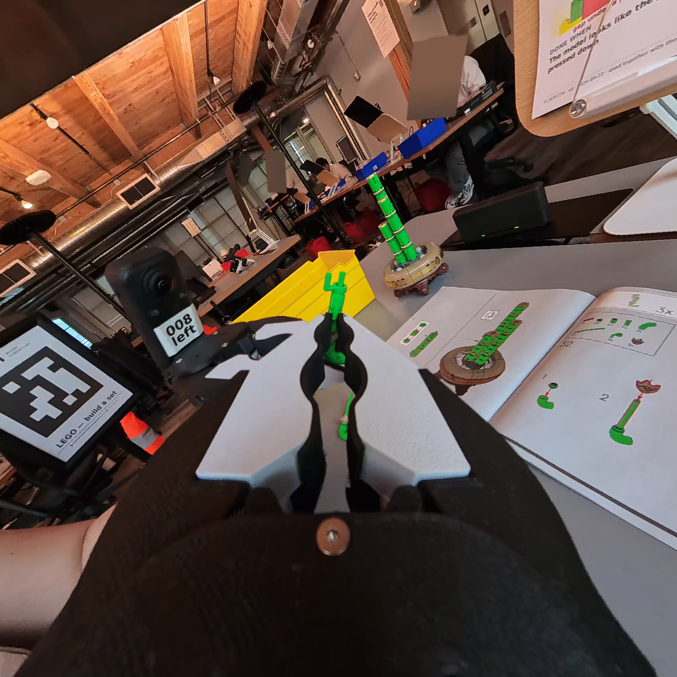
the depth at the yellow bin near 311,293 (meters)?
approx. 0.491 m
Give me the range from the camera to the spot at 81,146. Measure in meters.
approx. 4.257 m
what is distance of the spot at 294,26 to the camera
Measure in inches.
approx. 150.4 in
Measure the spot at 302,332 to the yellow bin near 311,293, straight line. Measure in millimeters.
approx. 385 mm
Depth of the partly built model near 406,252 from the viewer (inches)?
approx. 17.3 in
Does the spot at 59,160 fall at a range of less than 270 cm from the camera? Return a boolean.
false
